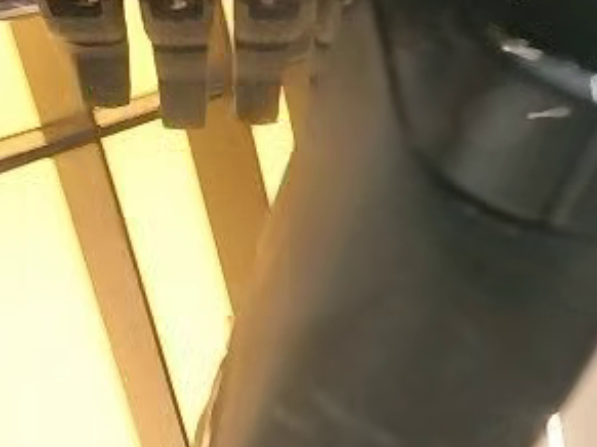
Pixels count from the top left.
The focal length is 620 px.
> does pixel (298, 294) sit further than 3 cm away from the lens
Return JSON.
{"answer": true}
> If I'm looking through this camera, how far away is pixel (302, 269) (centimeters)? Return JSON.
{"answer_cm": 7.0}
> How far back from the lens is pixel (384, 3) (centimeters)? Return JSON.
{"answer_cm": 6.0}
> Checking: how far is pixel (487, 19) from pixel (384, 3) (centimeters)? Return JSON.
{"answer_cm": 1.0}
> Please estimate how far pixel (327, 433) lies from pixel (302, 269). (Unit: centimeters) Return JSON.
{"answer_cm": 2.1}
